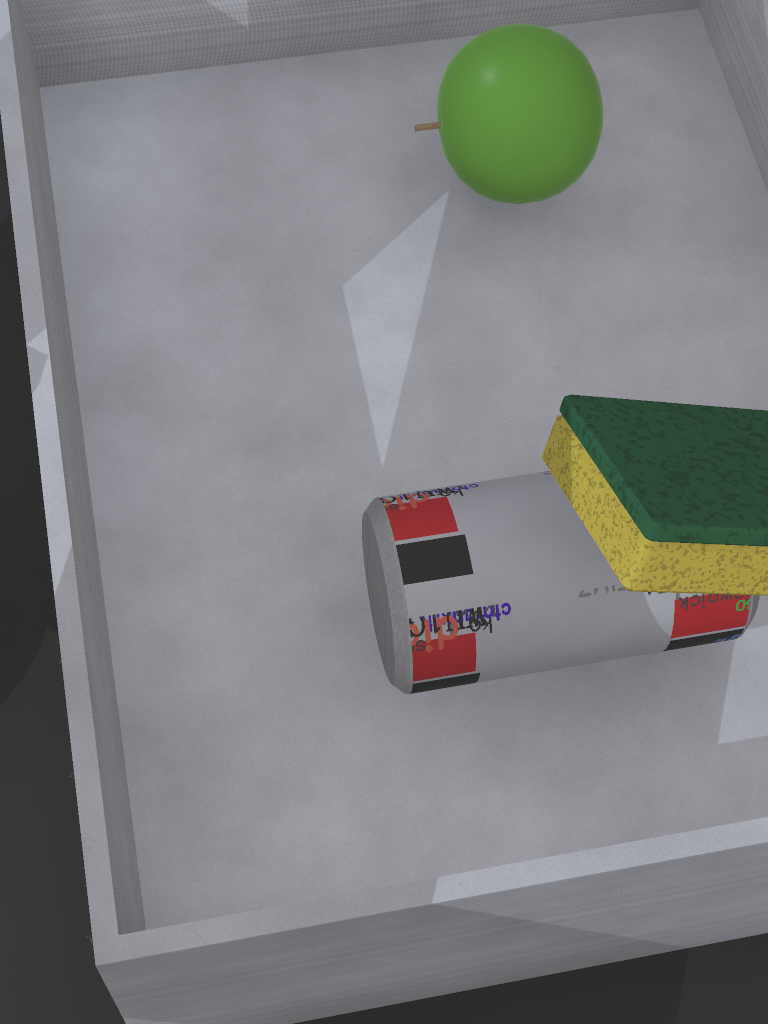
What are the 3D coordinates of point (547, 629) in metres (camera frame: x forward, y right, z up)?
(0.526, 0.052, -0.037)

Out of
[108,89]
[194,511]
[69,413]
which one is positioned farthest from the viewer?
[108,89]

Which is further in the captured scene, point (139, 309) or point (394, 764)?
point (139, 309)

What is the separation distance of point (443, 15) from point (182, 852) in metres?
0.369

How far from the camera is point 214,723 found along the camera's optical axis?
56.1cm

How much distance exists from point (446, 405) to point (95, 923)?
0.273 meters

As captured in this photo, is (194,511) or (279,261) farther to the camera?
(279,261)

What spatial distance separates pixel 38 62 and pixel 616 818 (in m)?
0.382

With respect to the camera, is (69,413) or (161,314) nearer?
(69,413)

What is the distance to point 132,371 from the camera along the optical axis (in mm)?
625

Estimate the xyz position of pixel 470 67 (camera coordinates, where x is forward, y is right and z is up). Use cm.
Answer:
(62.3, 3.3, 16.8)

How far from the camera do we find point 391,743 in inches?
22.03

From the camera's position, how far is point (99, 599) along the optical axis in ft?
1.810

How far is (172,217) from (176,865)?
10.38 inches

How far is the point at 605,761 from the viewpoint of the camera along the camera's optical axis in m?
0.559

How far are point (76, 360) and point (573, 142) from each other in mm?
205

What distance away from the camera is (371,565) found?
0.553m

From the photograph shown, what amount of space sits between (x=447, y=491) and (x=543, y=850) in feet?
0.402

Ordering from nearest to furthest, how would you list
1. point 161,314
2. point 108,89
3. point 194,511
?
point 194,511 → point 161,314 → point 108,89

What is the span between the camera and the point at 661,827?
54.9cm

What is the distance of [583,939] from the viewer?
0.491m

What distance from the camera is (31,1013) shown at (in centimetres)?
51.7

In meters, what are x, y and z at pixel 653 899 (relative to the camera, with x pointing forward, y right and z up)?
(0.461, 0.075, -0.108)
